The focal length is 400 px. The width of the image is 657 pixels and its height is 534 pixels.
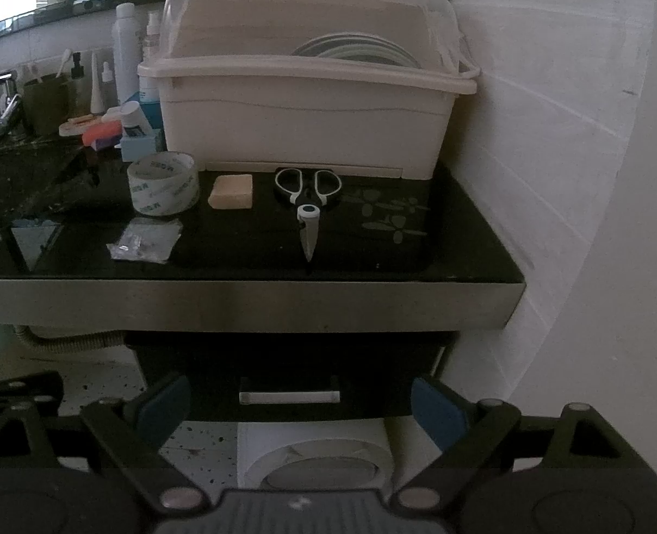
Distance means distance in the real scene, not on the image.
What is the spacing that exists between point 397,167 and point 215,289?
0.945 feet

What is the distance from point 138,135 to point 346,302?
0.377 meters

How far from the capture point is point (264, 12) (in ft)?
1.462

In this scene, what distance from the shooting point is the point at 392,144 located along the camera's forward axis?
1.599ft

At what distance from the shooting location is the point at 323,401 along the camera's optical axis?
1.870 feet

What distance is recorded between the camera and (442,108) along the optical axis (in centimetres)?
45.6

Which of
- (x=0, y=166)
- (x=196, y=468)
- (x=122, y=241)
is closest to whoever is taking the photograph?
(x=122, y=241)

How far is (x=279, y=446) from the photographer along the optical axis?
2.233 feet

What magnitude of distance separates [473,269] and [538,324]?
87mm

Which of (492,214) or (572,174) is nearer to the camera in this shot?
(572,174)

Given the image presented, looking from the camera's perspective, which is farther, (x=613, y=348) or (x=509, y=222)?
(x=509, y=222)

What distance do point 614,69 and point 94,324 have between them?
0.539 metres

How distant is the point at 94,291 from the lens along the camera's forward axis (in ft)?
1.123

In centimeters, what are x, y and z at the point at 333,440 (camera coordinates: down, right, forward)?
(30.5, 1.1, 66.8)

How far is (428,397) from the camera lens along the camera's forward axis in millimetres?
107

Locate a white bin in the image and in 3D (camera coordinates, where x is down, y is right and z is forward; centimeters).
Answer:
[312, 455], at (34.2, -2.6, 67.6)

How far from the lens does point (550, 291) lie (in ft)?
1.136

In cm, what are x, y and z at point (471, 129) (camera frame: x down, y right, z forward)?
(-18.1, 18.8, 48.6)
